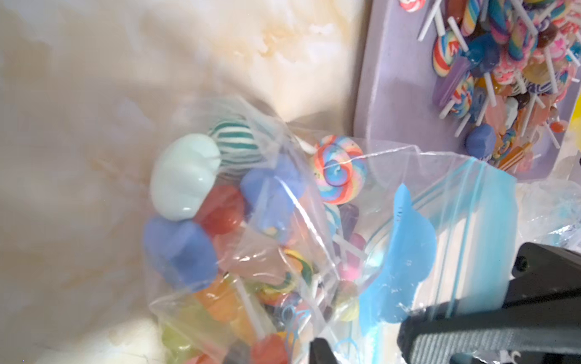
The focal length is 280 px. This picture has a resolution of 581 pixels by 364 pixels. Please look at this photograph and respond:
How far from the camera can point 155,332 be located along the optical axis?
0.10 meters

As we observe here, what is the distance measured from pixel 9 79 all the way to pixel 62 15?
0.062ft

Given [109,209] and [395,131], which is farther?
[395,131]

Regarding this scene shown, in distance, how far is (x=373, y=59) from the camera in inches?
5.20

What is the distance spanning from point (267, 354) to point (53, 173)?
74mm

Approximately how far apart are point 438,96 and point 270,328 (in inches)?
6.54

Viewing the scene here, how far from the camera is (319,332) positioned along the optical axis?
0.09 metres

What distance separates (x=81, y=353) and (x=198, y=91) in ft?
0.29

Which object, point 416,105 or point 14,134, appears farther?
point 416,105

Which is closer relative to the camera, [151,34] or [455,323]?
[151,34]

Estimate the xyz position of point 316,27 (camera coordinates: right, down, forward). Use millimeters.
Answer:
(10, -57, 117)

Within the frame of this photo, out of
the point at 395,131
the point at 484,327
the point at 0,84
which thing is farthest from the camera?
the point at 395,131

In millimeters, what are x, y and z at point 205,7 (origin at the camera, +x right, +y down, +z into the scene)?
(-27, -50, 89)

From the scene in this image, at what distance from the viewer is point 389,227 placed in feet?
0.35

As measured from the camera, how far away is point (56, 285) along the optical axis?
3.03 inches

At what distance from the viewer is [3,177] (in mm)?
66

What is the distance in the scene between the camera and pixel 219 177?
0.08m

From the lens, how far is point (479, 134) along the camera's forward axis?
0.701 ft

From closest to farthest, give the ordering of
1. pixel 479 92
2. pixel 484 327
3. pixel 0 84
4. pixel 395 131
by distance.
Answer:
1. pixel 0 84
2. pixel 484 327
3. pixel 395 131
4. pixel 479 92

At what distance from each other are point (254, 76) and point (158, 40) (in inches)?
1.32

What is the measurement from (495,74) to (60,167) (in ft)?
0.76

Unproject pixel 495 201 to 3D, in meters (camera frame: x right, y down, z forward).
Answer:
(0.079, 0.008, 0.114)

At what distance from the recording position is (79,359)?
0.08 metres
